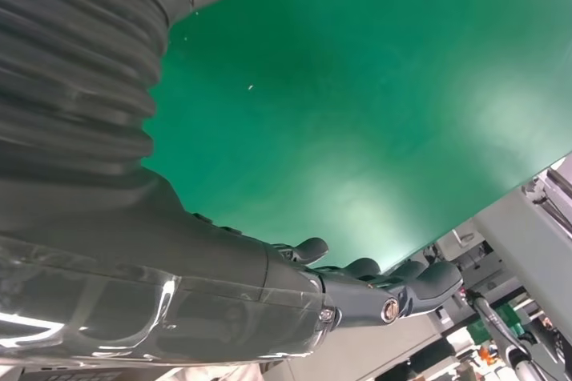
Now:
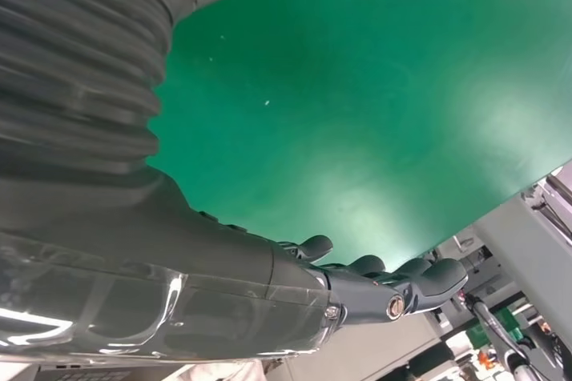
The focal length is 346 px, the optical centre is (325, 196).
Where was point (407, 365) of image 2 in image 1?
[408, 361]
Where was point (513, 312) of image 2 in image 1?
[514, 307]
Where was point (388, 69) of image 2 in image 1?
[381, 56]
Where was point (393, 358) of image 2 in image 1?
[394, 354]
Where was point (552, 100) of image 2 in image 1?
[551, 89]
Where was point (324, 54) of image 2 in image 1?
[313, 40]
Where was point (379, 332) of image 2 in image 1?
[378, 330]
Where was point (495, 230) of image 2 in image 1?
[495, 225]
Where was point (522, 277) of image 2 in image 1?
[524, 272]
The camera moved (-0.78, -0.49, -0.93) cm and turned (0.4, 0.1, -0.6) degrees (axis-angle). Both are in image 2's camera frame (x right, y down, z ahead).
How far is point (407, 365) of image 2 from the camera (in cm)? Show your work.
Match in image 1: (408, 361)
Lens distortion: small
Corrected for the turn = (408, 361) rotated by (-0.4, -0.1, 0.6) degrees = (406, 365)
Parallax in x = 406 - 407 = -1 px, too small to triangulate
Estimated depth ≈ 202.1 cm
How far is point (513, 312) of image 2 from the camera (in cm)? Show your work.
Match in image 1: (514, 307)
Lens distortion: small
Corrected for the turn = (514, 307) rotated by (-0.4, -0.1, 0.6) degrees = (512, 312)
Parallax in x = 512 - 513 = -1 px, too small to triangulate
Estimated depth ≈ 190.2 cm
